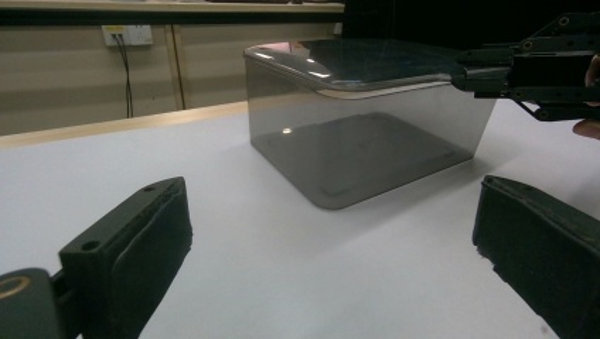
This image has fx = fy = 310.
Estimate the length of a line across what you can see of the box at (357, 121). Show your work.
Physical span ≈ 25.3 cm
Edge pixels: (251, 130), (491, 111)
Span in pixels = √((491 - 251)² + (130 - 111)²) = 241 px
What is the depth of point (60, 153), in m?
0.320
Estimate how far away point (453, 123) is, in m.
0.292
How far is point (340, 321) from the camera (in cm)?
17.8
